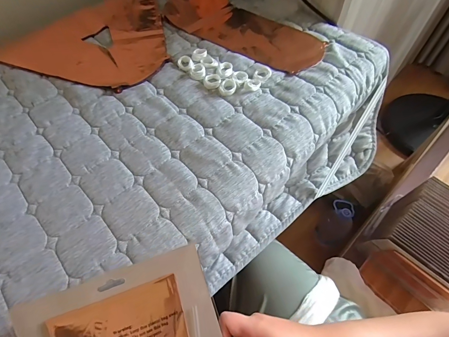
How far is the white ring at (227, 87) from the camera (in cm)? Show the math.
Edges: (218, 87), (237, 87)
True size ≈ 3.1 cm
Size in the image = 237 − 218 = 19 px
Focal length ≈ 270 px
Depth = focal length × true size ÷ size in the image = 270 × 3.1 ÷ 19 = 44.1 cm
